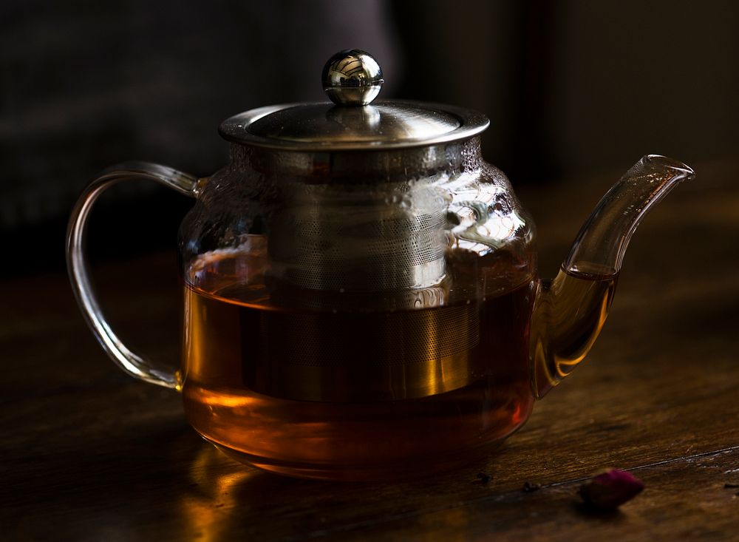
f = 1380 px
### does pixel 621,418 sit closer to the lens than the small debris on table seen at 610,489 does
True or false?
false

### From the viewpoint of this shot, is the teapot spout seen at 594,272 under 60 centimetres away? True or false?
true

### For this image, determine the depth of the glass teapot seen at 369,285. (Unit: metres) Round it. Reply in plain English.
From where the picture was taken, the glass teapot seen at 369,285 is about 0.40 metres away.

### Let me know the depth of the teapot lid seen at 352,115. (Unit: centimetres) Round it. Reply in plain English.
The estimated depth of the teapot lid seen at 352,115 from the camera is 41 centimetres.

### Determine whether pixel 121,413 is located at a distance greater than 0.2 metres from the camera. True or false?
true

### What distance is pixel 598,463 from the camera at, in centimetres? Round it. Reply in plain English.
Pixel 598,463 sits 44 centimetres from the camera.

